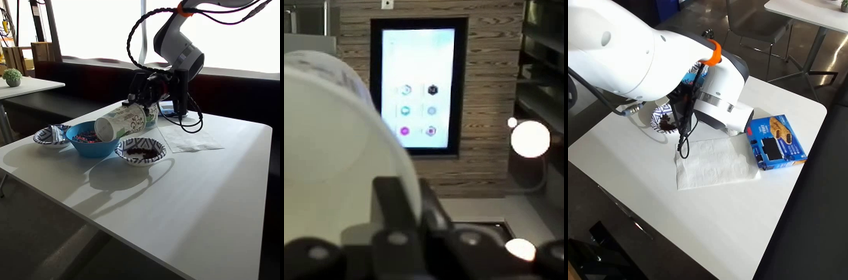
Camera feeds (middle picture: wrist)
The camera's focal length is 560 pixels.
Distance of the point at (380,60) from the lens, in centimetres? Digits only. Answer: 381.8
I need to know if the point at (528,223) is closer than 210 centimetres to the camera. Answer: No
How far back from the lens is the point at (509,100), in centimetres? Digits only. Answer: 419.5
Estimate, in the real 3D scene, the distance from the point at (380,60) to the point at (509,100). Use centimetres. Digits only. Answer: 98.5
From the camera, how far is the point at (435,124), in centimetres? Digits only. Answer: 414.3
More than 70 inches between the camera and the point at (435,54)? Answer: Yes
